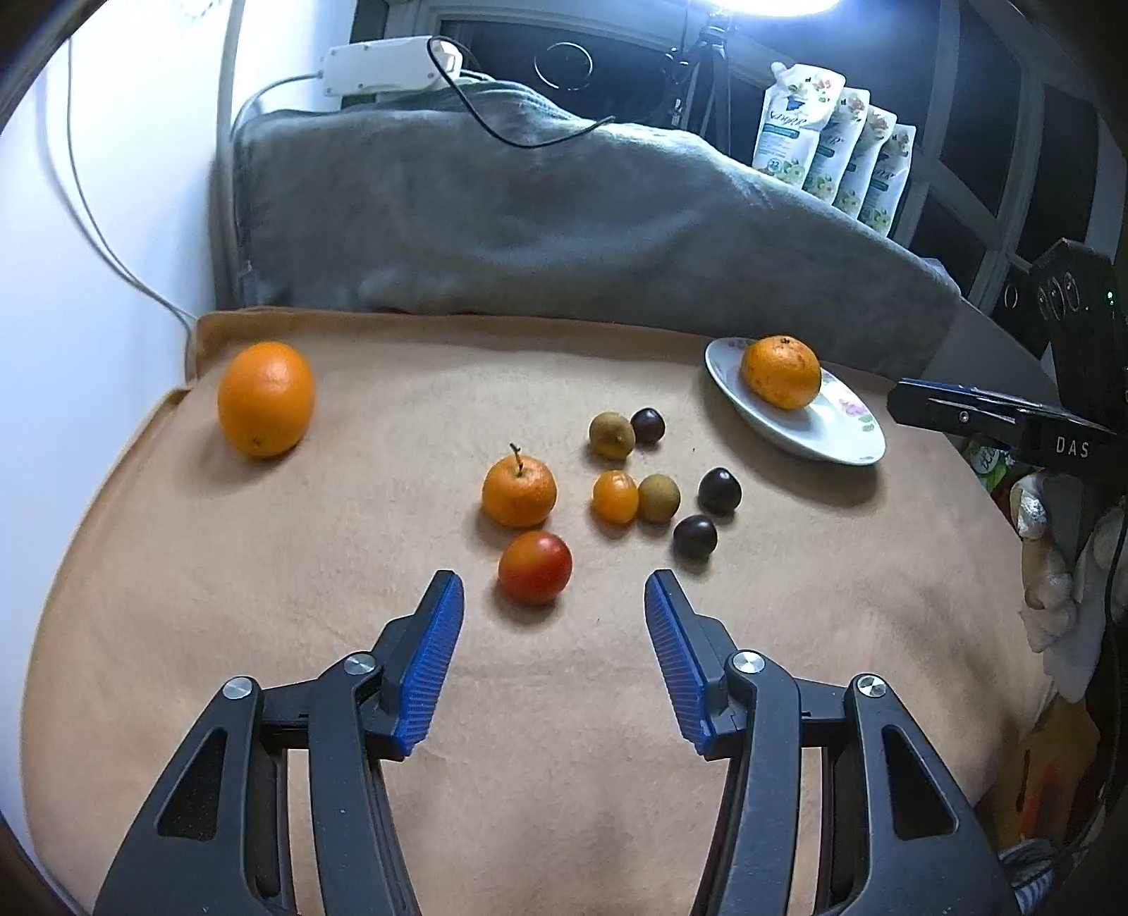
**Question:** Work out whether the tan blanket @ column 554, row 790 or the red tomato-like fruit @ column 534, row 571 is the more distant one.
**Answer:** the red tomato-like fruit

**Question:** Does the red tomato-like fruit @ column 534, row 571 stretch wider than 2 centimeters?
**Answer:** yes

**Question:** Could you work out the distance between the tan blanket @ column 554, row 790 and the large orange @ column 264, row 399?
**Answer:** 23.3 centimeters

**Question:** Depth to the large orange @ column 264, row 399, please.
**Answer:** 19.6 centimeters

